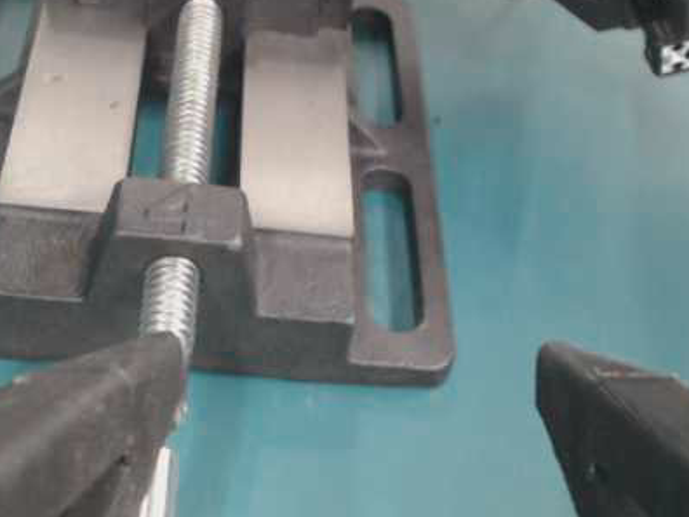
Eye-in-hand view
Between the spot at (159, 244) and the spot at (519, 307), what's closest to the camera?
The spot at (159, 244).
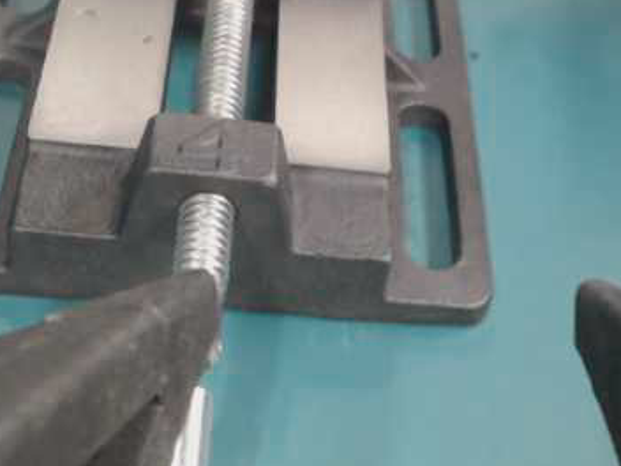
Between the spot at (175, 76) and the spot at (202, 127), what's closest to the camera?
The spot at (202, 127).
